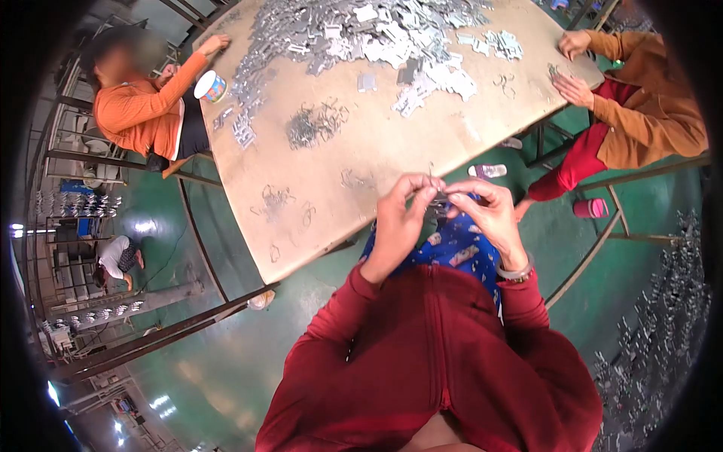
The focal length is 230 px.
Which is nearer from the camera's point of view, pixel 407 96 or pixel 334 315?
pixel 334 315

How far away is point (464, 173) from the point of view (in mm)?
1138

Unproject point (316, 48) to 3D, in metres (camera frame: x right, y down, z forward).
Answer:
(-0.132, -0.478, 0.456)

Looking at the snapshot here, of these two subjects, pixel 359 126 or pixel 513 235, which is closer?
pixel 513 235

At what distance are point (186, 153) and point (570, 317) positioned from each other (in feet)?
7.980

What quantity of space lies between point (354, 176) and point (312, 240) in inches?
6.14

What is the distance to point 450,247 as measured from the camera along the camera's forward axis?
1.688ft

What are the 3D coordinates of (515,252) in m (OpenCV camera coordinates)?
(0.201, 0.029, 0.264)

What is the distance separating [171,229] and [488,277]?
234.2 cm

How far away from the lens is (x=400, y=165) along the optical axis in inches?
17.20

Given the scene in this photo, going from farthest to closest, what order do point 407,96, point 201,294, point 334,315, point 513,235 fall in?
point 201,294, point 407,96, point 334,315, point 513,235

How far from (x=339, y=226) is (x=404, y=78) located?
35.7cm

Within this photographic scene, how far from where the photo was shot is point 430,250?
1.772 ft

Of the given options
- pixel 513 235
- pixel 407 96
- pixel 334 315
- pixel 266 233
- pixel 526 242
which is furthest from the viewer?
pixel 526 242

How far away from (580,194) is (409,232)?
147.5 centimetres

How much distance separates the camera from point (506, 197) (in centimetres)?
25.0

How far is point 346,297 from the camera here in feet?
1.071

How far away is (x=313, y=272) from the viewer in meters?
1.287

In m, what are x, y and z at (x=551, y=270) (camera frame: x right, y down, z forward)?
(1.137, 0.245, 1.071)

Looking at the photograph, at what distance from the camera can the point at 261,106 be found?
1.621 feet

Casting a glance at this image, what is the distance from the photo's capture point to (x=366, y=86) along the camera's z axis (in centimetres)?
44.3

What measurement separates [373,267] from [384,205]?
0.272 feet
